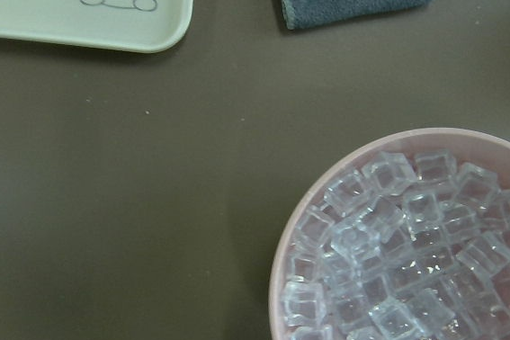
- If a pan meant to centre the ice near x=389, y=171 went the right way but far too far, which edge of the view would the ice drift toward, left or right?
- Left
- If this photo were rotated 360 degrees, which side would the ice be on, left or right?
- Right
